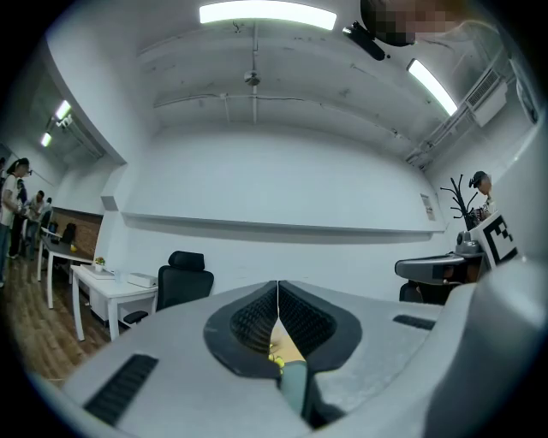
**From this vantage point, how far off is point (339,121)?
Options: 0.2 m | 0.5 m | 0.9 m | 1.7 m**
1.7 m

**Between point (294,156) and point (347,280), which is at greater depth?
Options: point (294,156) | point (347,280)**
point (294,156)

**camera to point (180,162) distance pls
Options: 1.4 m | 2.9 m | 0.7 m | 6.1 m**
1.4 m

